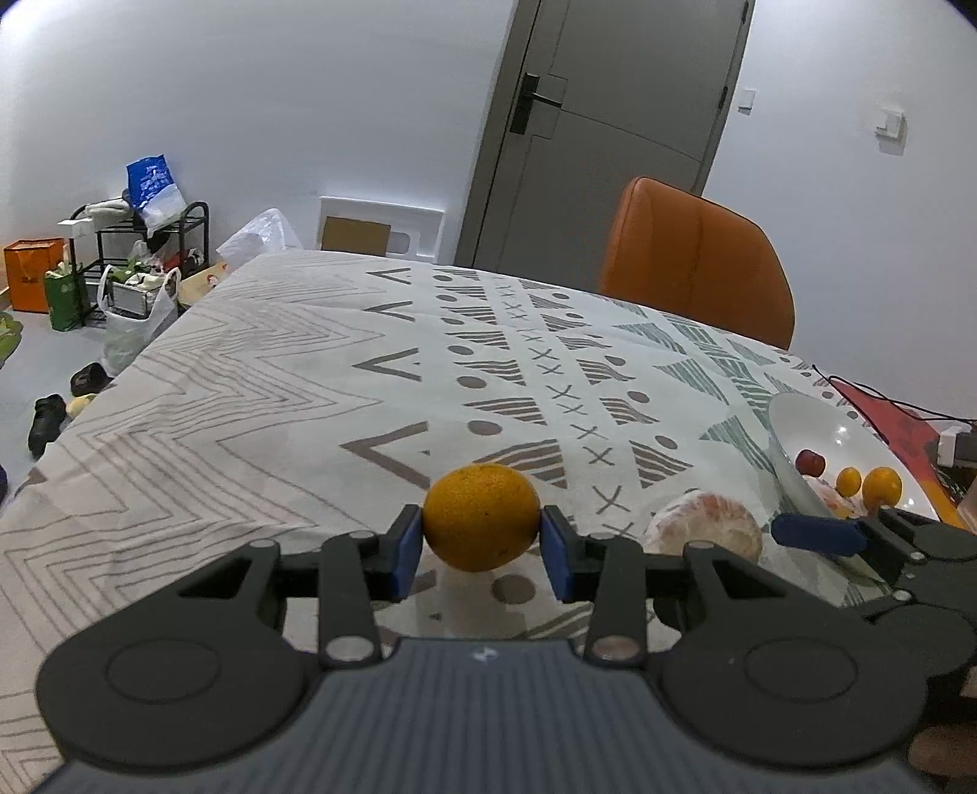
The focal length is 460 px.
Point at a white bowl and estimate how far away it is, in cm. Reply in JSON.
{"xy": [802, 422], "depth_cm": 31.3}
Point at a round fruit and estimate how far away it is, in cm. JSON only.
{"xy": [483, 508], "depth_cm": 14.0}
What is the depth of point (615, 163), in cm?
146.2
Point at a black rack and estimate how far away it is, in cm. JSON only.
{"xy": [188, 222], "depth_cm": 132.3}
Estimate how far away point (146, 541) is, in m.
0.14
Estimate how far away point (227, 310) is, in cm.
29.9
